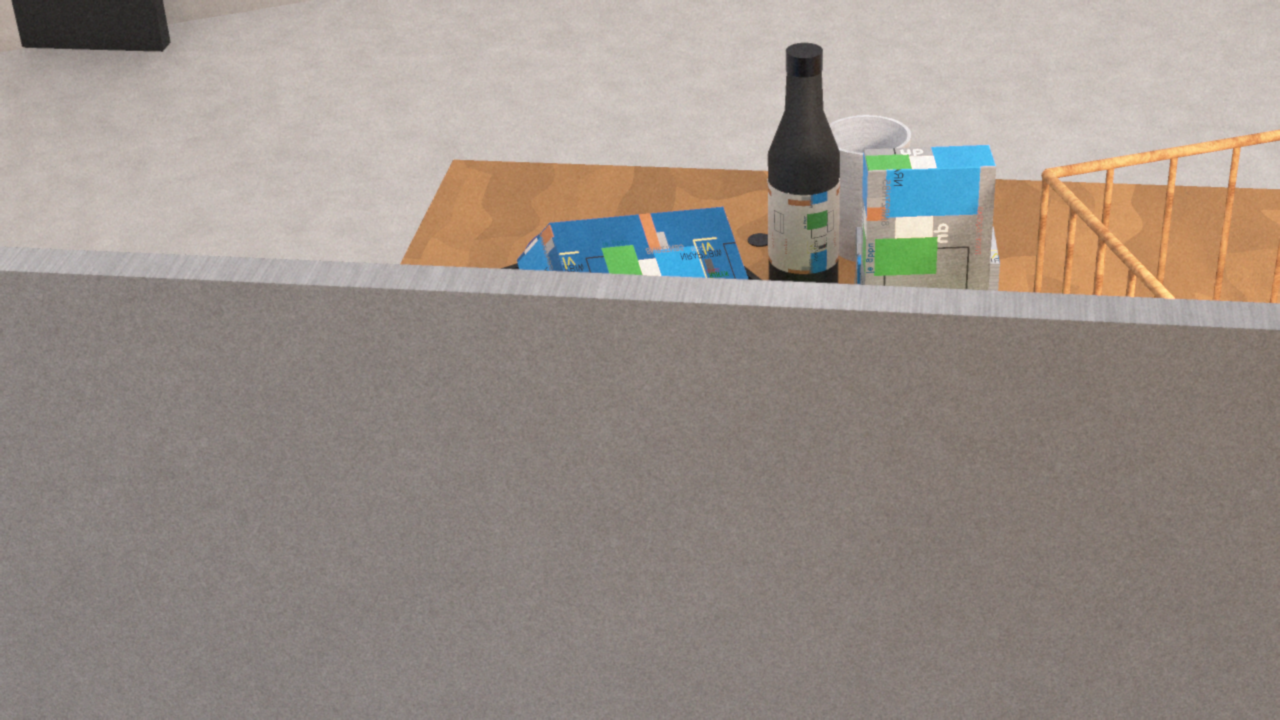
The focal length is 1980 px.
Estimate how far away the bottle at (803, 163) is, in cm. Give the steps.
True size ≈ 5.8 cm
Endpoints: (768, 163), (839, 163)
Size in pixels = 839 - 768 = 71 px
Distance = focal length * true size / size in pixels = 1980 * 5.8 / 71 = 161.7 cm
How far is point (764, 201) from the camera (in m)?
1.865
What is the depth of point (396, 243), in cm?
368.2
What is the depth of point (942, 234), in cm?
152.9
